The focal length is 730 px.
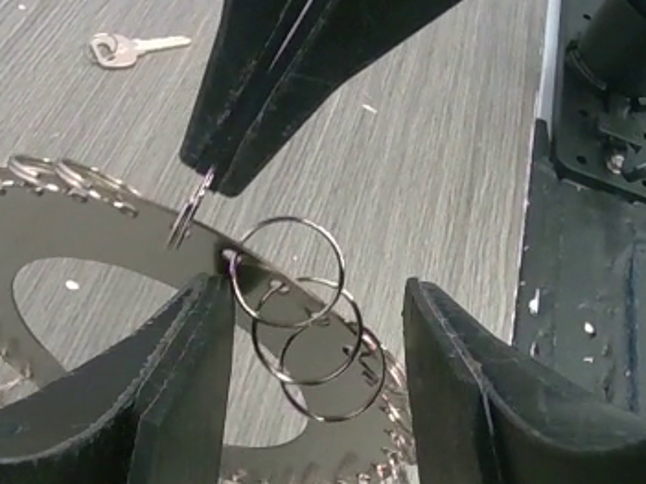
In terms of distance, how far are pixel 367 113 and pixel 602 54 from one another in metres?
0.153

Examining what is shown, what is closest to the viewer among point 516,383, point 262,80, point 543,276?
point 516,383

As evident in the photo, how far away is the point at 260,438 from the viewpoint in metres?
0.281

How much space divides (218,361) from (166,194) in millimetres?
213

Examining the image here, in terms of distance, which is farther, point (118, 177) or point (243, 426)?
point (118, 177)

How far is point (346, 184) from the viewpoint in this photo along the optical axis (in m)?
0.362

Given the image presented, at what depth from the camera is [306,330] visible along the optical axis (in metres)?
0.153

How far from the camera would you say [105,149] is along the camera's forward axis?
340 millimetres

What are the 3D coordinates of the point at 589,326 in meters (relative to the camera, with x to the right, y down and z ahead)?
(0.128, 0.041, 0.348)

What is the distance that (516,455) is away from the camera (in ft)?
0.208

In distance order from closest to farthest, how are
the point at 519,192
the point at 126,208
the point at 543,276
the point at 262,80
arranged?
the point at 262,80 < the point at 126,208 < the point at 543,276 < the point at 519,192

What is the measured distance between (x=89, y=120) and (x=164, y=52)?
0.208 feet

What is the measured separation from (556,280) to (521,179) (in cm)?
6.4

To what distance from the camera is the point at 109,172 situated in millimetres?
334

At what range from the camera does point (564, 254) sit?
37.0 cm

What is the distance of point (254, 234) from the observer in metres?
0.330

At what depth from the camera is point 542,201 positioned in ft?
1.273

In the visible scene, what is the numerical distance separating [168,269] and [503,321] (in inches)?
8.73

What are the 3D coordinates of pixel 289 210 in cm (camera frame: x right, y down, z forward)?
(-1.6, -1.5, 34.5)

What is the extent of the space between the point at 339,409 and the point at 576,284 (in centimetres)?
22.0

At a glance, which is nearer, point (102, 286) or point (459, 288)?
point (102, 286)

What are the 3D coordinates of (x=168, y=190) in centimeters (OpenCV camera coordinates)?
(-7.2, -2.4, 33.5)

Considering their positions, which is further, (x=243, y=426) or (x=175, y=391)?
(x=243, y=426)
